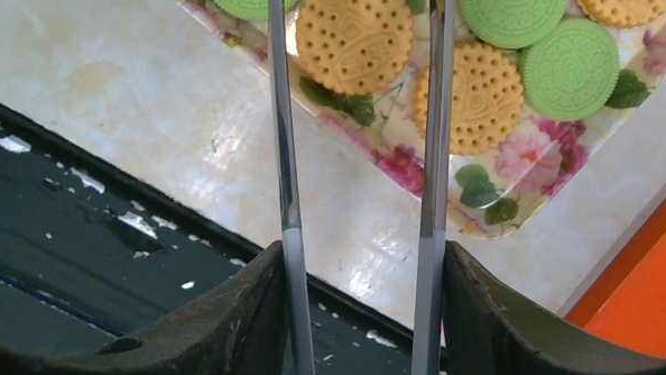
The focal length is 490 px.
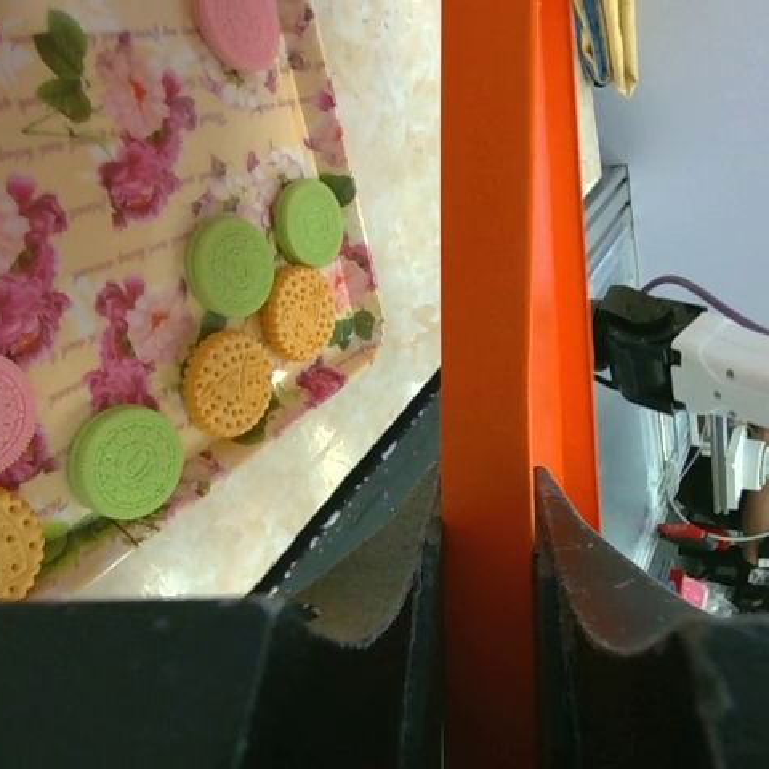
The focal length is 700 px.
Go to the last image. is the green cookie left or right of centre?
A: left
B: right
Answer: A: left
